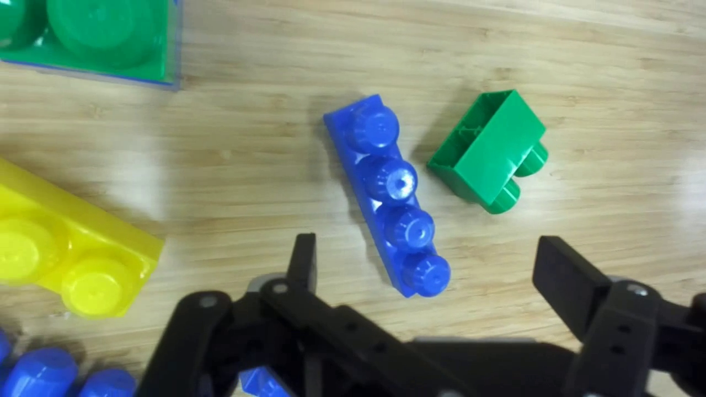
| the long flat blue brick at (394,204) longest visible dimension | 12.5 centimeters |
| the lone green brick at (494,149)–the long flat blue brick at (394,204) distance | 7.8 centimeters |
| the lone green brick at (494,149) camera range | 25.3 centimeters |
